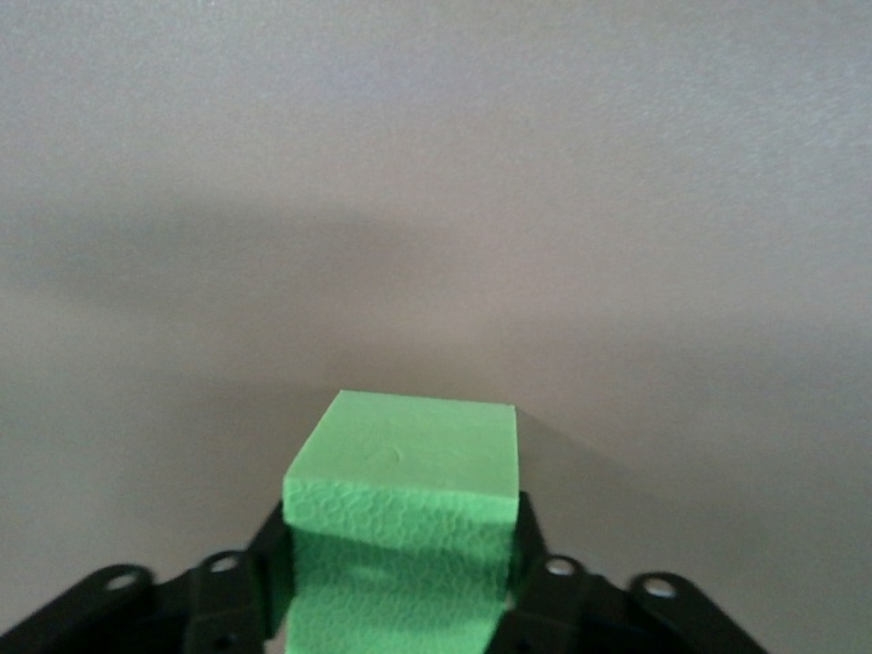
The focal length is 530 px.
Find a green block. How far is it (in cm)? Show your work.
Position in the image: (401, 484)
Opposite edges: (286, 522), (514, 522)
Span in the image = 514 - 286 = 228 px
Real span: about 5.6 cm
Depth = focal length * real span / span in the image = 530 * 5.6 / 228 = 13.0 cm
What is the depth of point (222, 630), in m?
0.086
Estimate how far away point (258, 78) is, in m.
0.153
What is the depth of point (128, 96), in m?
0.157
